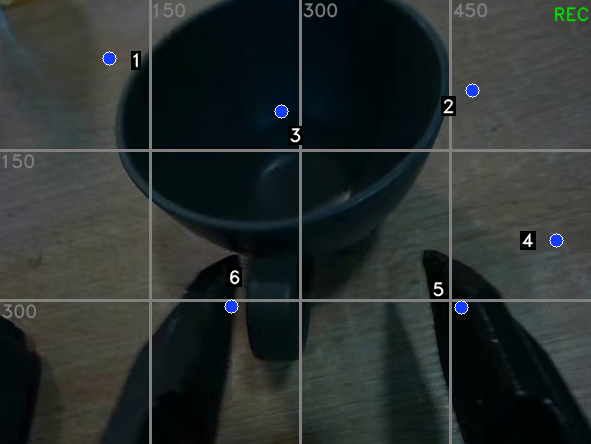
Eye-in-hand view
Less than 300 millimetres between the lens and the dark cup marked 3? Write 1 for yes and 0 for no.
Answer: 1
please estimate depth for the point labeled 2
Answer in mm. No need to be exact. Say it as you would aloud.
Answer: one hundred eighty-three millimetres
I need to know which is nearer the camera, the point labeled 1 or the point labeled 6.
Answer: the point labeled 6
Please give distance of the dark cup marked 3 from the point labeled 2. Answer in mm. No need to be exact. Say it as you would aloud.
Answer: ninety-three millimetres
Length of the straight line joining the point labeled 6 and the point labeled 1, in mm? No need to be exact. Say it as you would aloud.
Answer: two hundred twenty-nine millimetres
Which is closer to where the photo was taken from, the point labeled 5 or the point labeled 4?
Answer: the point labeled 5
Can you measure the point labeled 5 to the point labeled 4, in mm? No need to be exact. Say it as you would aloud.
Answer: eighty-six millimetres
